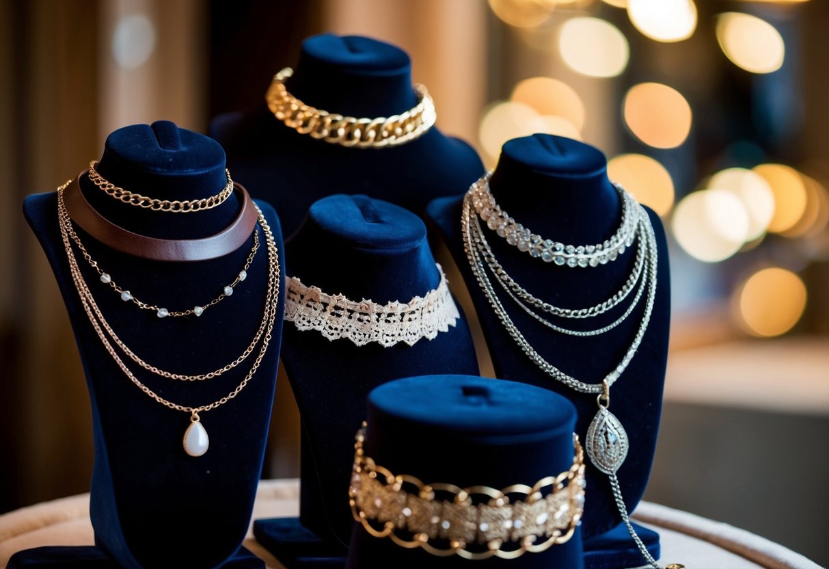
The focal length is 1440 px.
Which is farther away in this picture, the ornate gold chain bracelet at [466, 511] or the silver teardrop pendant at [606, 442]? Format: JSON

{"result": "silver teardrop pendant"}

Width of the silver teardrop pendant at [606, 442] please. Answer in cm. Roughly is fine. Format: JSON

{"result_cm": 3}

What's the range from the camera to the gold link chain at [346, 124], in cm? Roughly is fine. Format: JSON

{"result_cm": 104}

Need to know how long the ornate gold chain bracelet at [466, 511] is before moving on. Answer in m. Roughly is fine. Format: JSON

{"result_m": 0.12}

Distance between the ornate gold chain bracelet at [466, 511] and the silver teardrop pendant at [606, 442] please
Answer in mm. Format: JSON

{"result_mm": 211}

